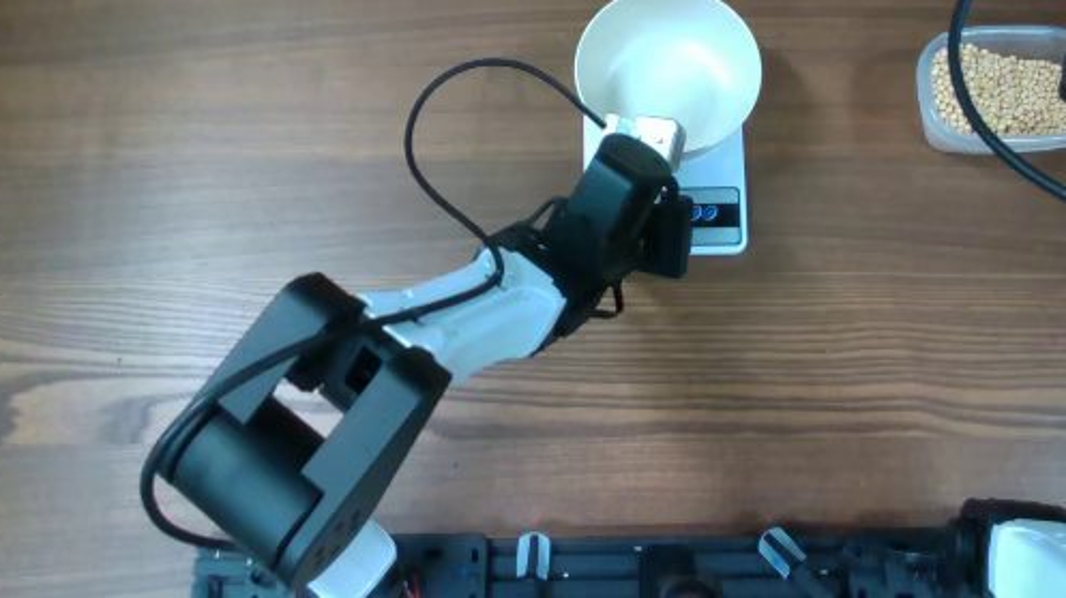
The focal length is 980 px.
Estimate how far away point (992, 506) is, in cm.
70.0
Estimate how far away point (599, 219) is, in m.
0.69
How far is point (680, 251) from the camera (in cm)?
80.6
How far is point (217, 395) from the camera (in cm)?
46.2
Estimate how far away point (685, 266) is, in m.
0.81
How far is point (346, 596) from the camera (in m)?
0.65
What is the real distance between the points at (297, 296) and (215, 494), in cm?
9.7
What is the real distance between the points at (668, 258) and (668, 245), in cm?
1.1
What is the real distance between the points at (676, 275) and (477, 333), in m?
0.30
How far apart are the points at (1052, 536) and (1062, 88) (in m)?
0.30
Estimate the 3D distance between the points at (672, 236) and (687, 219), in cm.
2.1
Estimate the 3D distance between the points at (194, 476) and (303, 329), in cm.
8.4
